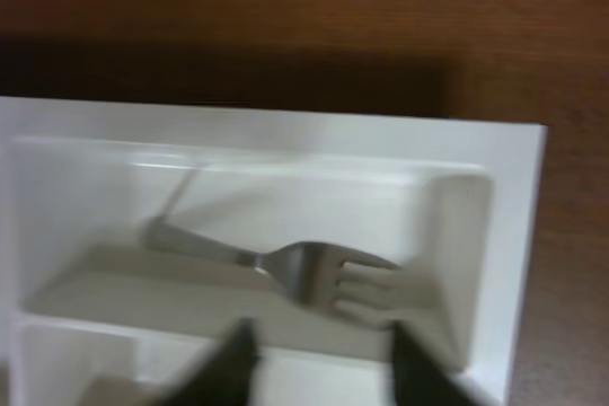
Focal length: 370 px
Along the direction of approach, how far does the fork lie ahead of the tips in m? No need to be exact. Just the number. 0.11
